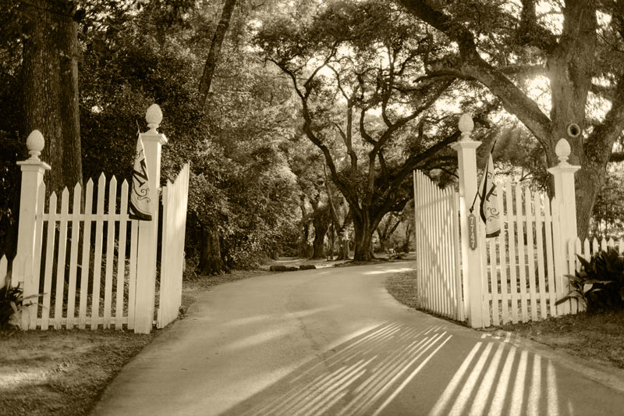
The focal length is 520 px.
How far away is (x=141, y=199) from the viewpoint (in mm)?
6867

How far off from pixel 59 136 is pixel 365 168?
31297 mm

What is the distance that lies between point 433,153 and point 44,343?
26451 millimetres

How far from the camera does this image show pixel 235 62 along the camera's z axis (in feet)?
68.8

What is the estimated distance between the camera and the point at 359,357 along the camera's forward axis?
566 centimetres

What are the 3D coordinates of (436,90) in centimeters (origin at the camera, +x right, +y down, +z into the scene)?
(589, -557, 2461)

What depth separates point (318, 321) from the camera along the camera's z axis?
25.8 ft

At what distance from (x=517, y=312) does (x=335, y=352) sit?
321 centimetres

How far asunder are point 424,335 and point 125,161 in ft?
28.0

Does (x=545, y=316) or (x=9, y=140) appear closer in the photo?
(x=545, y=316)

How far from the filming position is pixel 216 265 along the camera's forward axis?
20.4m

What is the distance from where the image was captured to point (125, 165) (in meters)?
12.4

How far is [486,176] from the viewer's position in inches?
292

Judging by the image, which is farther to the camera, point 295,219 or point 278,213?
point 295,219

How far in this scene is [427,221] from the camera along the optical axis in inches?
363

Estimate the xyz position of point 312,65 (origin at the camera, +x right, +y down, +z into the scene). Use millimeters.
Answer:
(21, -7708, 28234)

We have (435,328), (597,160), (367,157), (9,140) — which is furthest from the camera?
(367,157)

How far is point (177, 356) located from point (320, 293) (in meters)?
6.51

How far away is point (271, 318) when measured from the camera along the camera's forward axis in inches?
325

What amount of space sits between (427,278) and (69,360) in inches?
238

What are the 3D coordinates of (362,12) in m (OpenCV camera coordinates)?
(1.89, -7.34, 19.58)

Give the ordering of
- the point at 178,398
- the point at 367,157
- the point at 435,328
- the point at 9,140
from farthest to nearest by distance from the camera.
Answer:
the point at 367,157
the point at 9,140
the point at 435,328
the point at 178,398

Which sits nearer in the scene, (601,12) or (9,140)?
(9,140)
